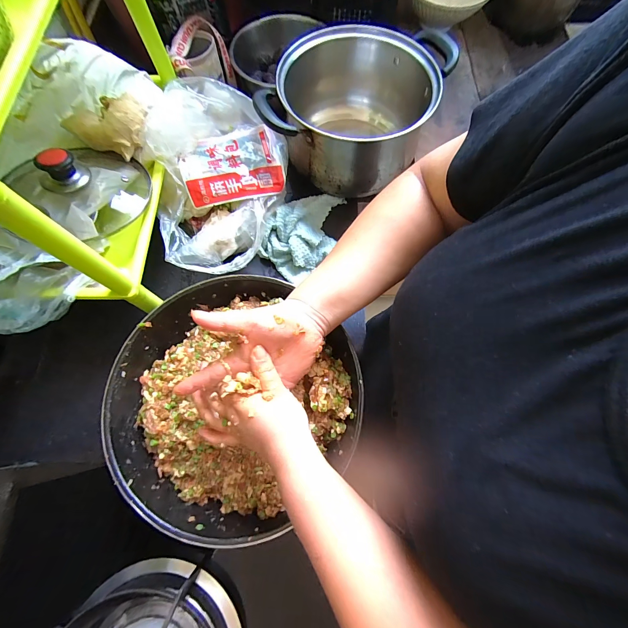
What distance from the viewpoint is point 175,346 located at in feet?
1.387

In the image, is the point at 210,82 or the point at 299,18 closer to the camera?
the point at 210,82

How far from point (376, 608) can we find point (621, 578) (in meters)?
0.151

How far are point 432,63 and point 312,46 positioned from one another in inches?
7.97

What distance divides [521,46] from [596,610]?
925 mm

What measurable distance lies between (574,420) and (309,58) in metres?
0.634

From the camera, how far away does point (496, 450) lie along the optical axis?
0.156 m

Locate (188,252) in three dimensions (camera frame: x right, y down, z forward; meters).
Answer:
(-0.192, -0.094, 0.441)

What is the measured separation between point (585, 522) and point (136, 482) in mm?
400

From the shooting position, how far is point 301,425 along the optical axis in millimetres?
276

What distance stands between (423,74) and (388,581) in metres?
0.665

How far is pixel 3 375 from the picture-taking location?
16.87 inches

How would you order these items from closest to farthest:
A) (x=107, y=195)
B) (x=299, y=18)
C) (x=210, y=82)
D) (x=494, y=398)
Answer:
(x=494, y=398) < (x=107, y=195) < (x=210, y=82) < (x=299, y=18)

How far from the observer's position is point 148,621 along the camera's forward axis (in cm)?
35.0

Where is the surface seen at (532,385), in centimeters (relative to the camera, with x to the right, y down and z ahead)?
(11.5, 3.8, 15.2)

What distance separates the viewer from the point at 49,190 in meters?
0.370

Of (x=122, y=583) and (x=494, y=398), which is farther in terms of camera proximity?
(x=122, y=583)

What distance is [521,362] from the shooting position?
0.158 m

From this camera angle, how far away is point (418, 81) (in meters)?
0.495

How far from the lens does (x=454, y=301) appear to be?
19.4 cm

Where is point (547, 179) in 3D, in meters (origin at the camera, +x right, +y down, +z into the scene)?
(0.138, -0.079, 0.170)

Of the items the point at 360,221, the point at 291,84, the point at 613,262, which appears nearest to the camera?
the point at 613,262

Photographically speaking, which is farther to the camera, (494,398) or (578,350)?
(494,398)
